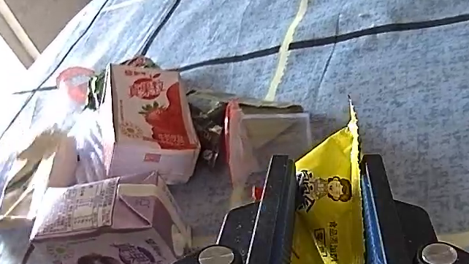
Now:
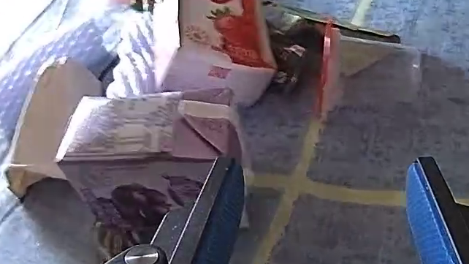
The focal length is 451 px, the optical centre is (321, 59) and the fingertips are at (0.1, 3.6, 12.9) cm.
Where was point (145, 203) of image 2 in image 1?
out of view
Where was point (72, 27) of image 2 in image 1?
[40, 129]
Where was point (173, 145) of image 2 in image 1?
[112, 220]
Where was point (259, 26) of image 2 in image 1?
[184, 114]
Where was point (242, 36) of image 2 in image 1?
[170, 125]
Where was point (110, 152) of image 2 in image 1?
[68, 229]
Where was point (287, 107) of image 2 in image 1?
[215, 178]
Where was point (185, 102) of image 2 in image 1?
[121, 186]
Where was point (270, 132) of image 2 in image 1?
[204, 201]
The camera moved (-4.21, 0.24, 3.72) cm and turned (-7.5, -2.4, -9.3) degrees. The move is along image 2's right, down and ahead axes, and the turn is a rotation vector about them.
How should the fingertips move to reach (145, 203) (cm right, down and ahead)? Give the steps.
Match in image 1: out of view, so can't triangulate
Estimated depth ~ 16.8 cm
Right of the camera ~ -7.2 cm
Down from the camera ~ 5.9 cm
From the fingertips = (right, down, depth) - fingertips = (-7.2, 5.9, 16.8) - (0.1, 3.6, 12.9) = (-7.3, 2.3, 3.9) cm
Between the fingers? no
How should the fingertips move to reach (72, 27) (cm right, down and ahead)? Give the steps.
Match in image 1: (40, 129)
Lens distortion: too large to triangulate
Estimated depth ~ 28.3 cm
Right of the camera ~ -17.6 cm
Down from the camera ~ -2.2 cm
From the fingertips = (right, down, depth) - fingertips = (-17.6, -2.2, 28.3) - (0.1, 3.6, 12.9) = (-17.7, -5.8, 15.4) cm
Between the fingers? no
